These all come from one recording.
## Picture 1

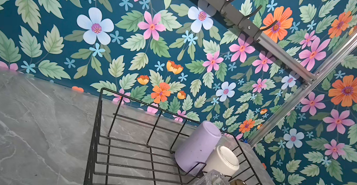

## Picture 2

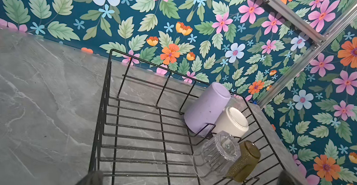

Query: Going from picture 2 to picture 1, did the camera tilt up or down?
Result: up
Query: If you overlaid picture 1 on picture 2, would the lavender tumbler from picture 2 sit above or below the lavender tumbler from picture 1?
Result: above
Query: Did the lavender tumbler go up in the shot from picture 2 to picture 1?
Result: no
